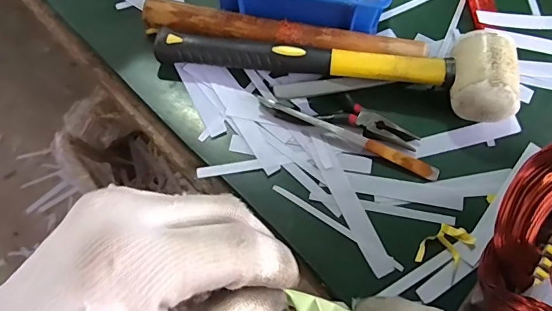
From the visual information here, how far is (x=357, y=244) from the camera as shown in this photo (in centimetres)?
31.2

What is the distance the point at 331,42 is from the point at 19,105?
127.0 centimetres

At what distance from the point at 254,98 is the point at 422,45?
0.14 meters

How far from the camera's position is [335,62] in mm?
331

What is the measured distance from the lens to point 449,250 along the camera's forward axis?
0.31 m

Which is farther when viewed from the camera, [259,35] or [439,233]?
[259,35]

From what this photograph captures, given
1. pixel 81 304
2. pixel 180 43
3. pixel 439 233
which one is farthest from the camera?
pixel 180 43

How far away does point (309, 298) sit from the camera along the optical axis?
0.17 meters

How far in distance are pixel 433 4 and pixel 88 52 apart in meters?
0.31

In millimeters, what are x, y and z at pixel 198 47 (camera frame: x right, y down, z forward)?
(-61, -87, 344)

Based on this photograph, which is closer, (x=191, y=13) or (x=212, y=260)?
(x=212, y=260)

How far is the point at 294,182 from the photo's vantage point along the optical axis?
1.071 feet

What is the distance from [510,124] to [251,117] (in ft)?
0.69

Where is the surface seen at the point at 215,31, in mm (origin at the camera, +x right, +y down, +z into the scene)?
(-49, -102, 353)

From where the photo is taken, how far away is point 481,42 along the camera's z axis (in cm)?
30.8

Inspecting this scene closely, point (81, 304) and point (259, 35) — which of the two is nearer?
point (81, 304)

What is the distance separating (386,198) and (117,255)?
0.747ft

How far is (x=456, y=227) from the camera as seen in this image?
31.4cm

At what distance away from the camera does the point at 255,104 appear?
349 millimetres

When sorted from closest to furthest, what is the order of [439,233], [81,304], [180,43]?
[81,304] < [439,233] < [180,43]

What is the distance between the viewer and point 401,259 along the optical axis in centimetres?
31.0

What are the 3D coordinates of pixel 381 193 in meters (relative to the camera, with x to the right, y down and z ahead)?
(0.080, 0.028, 0.324)

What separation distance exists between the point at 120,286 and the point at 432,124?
10.77 inches
